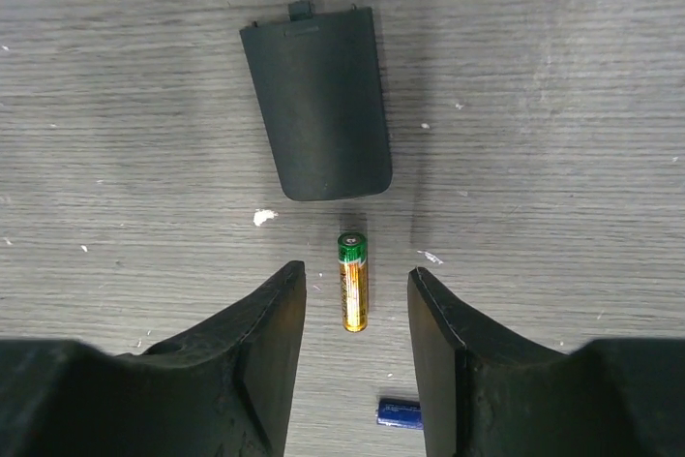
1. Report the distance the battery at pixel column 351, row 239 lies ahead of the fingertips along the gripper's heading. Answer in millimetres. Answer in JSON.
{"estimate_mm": 13}
